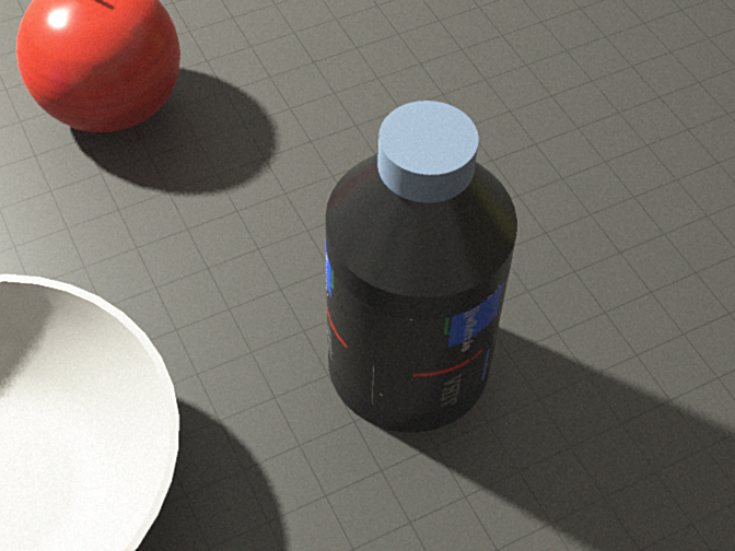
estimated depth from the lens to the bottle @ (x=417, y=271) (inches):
14.0
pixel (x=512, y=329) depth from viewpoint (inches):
18.0
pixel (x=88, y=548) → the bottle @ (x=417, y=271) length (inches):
5.9
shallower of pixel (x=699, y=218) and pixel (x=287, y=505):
pixel (x=287, y=505)
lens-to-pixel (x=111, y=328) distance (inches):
16.4
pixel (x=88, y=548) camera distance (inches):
15.4
